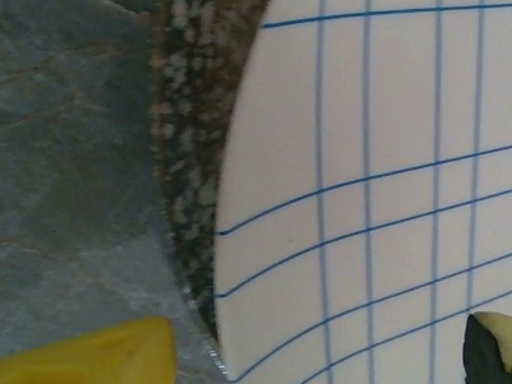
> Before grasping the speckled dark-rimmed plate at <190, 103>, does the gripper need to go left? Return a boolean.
True
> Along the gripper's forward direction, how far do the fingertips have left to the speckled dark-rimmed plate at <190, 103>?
About 0.9 inches.
